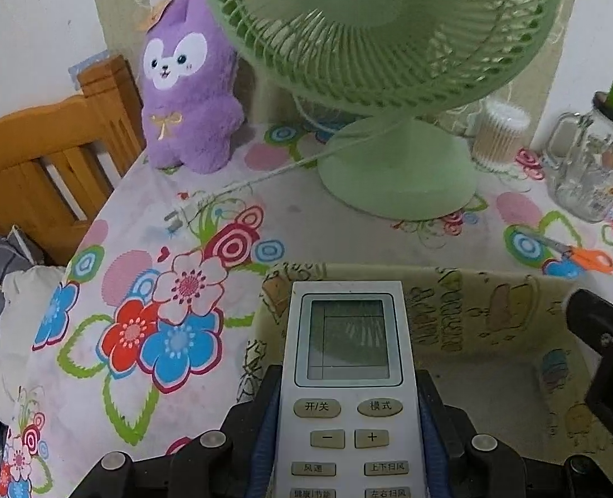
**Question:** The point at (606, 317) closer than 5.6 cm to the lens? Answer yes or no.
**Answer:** no

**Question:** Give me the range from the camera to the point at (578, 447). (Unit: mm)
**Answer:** around 129 mm

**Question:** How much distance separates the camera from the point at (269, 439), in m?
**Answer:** around 0.085 m

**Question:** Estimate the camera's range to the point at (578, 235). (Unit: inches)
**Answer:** around 11.4 in

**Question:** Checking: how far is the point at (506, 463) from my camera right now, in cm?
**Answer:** around 5.6 cm

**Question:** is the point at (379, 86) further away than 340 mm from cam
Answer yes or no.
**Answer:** no

